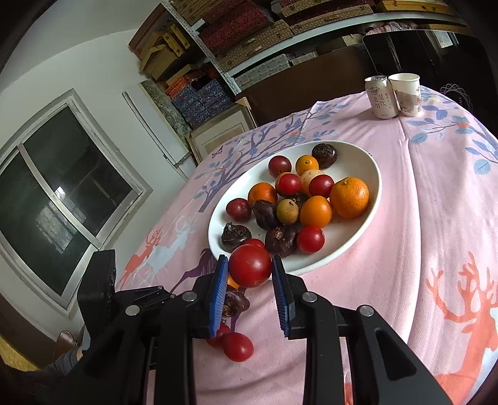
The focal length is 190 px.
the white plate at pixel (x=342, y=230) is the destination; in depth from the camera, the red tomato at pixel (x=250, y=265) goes farther
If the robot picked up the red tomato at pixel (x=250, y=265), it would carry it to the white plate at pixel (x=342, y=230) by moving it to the right in the frame.
